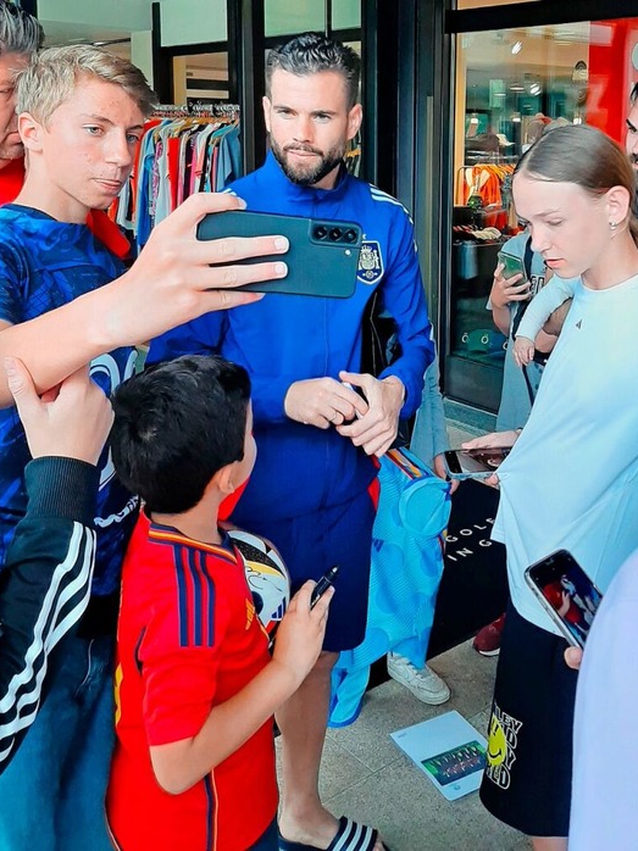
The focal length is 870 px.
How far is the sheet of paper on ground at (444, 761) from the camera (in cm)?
227.0
